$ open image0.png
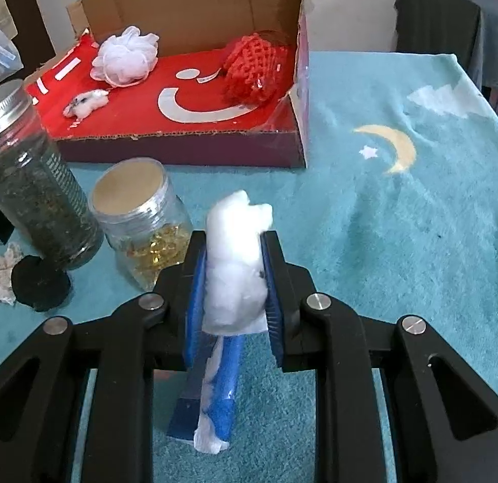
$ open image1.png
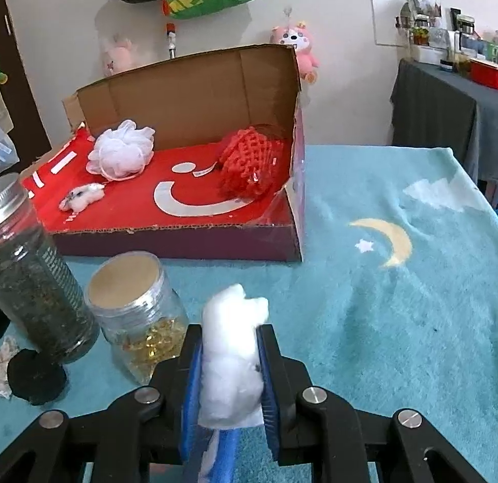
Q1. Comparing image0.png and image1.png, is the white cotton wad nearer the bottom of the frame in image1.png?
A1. yes

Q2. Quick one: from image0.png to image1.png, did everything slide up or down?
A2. down

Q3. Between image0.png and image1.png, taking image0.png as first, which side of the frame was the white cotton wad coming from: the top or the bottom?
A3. the top

